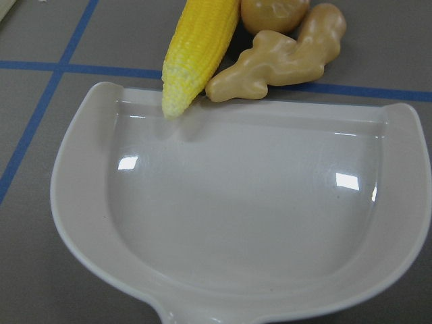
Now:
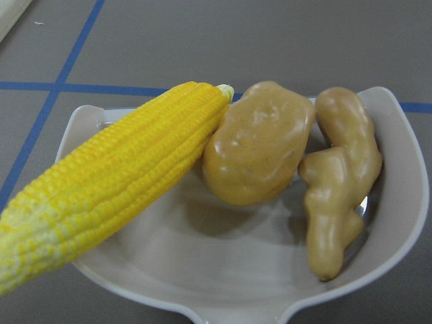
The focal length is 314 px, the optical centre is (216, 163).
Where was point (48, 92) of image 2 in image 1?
[51, 72]
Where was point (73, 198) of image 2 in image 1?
moved
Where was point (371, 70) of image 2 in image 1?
[383, 57]
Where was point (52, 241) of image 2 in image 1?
moved
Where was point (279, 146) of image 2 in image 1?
moved
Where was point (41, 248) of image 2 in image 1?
moved
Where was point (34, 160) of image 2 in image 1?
[37, 142]
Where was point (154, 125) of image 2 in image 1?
moved
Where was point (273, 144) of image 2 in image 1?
moved
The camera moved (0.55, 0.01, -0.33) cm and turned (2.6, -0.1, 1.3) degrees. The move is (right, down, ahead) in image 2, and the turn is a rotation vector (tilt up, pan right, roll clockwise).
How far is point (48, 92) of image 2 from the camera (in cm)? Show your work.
In image 1: (51, 72)
Lens distortion: small
With the camera's turn undone = (51, 72) rotated by (-2.6, 0.1, -1.3) degrees = (52, 91)
Disparity in x = 52 - 48 = 4 px, too small to triangulate
Estimated depth ~ 30.2 cm
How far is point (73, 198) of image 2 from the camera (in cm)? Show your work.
In image 1: it moved, so can't triangulate
Estimated depth ~ 14.6 cm
